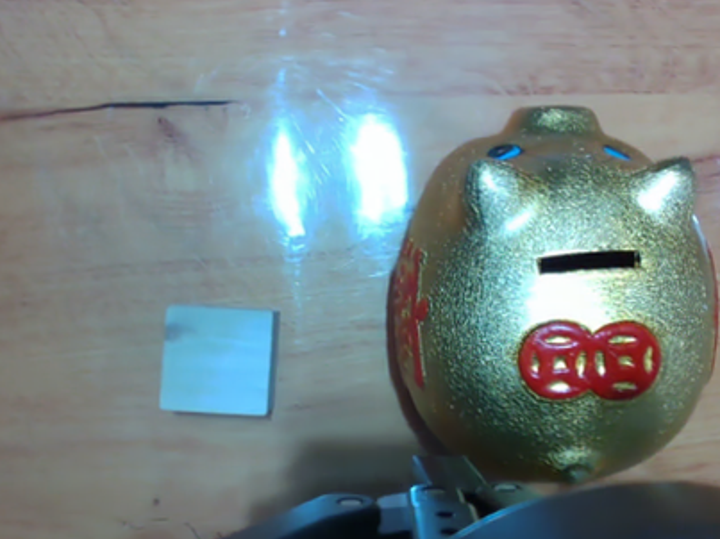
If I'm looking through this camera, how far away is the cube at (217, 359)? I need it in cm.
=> Roughly 37.5 centimeters.
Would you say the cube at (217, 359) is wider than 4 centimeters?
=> yes
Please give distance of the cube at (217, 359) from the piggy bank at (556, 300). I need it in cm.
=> ~15.6 centimeters
